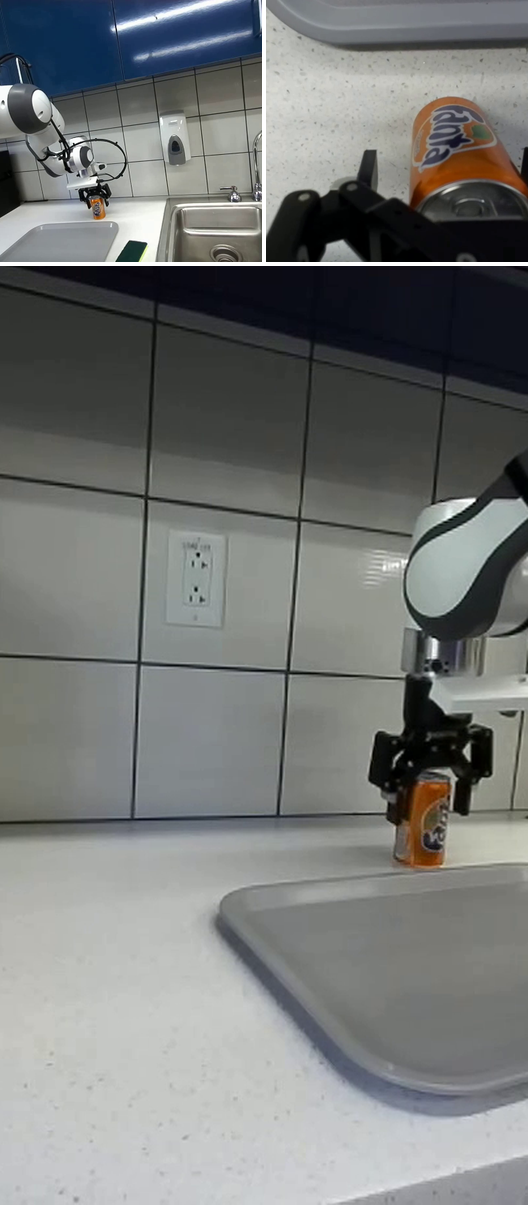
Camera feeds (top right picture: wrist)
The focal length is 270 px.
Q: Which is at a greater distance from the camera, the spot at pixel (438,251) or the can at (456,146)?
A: can at (456,146)
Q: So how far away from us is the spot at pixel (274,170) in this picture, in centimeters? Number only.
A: 24
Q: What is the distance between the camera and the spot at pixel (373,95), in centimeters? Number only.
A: 20
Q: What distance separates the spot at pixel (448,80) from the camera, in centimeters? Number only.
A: 19
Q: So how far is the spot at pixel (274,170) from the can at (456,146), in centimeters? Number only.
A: 17
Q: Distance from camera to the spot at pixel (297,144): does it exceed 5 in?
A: Yes.
